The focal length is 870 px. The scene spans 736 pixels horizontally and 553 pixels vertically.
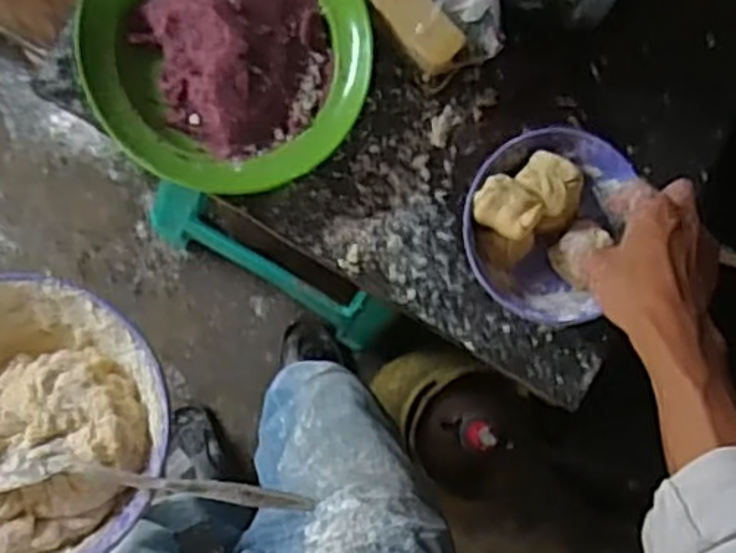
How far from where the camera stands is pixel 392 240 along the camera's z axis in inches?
27.71

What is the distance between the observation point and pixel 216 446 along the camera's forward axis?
4.414ft

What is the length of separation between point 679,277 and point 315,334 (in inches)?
33.92

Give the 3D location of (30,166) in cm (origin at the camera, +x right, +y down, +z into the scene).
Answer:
(-53.6, -17.0, 139.2)

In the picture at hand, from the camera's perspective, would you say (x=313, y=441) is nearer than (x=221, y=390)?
Yes

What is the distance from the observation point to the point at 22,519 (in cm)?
38.8

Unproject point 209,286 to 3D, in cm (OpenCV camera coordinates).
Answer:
(-25.8, 1.8, 140.9)

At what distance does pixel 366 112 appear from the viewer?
0.705m

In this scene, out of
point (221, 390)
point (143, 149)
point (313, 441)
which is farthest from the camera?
point (221, 390)

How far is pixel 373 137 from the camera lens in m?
0.707

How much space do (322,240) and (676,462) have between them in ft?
1.062

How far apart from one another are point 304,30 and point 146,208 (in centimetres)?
78.8

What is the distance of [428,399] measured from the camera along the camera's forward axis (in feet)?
3.818

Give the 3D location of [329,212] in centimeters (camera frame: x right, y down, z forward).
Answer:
(-3.1, -4.9, 70.0)

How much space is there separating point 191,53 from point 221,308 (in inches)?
30.72

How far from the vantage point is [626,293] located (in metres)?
0.563

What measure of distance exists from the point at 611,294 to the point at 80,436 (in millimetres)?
347

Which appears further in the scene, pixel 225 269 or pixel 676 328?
pixel 225 269

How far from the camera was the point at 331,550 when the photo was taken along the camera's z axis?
60.9cm

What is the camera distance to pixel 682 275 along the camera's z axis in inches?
22.06

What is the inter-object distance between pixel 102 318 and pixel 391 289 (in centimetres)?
32.0

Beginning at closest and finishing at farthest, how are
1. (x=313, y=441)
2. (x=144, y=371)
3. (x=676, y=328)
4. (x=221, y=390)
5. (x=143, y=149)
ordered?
1. (x=144, y=371)
2. (x=676, y=328)
3. (x=143, y=149)
4. (x=313, y=441)
5. (x=221, y=390)

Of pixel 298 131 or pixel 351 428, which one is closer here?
pixel 298 131
